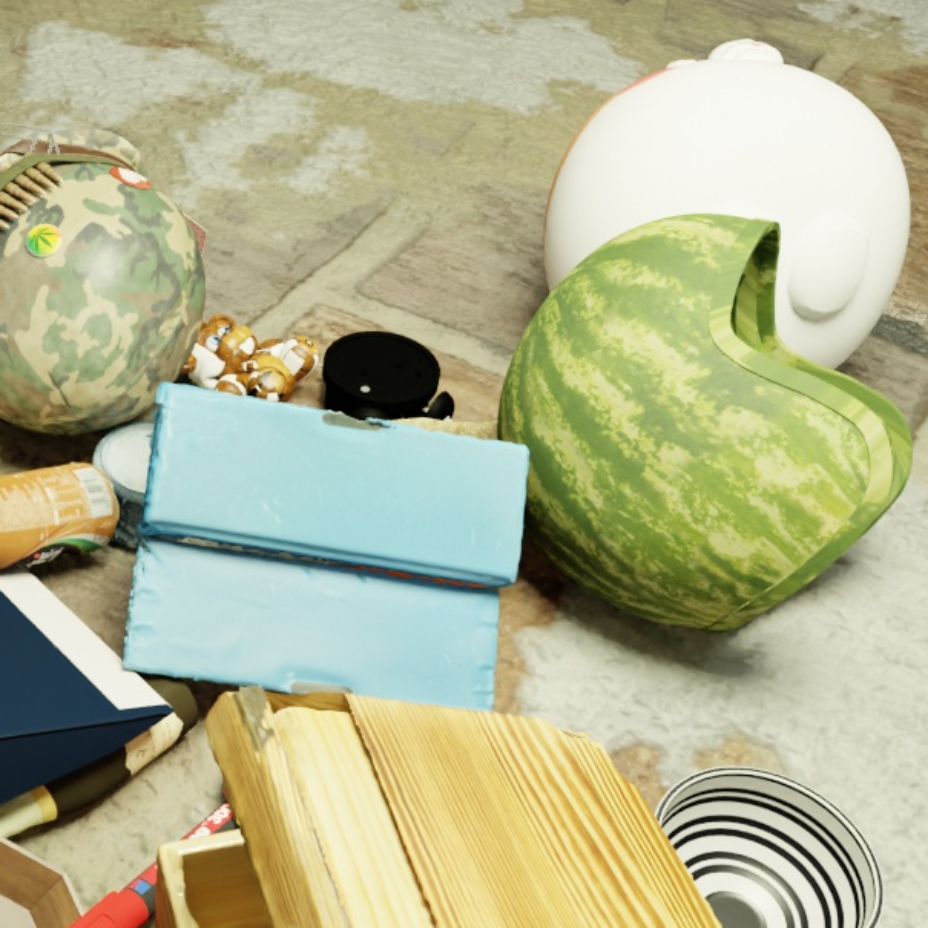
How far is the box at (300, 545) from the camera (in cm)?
83.6
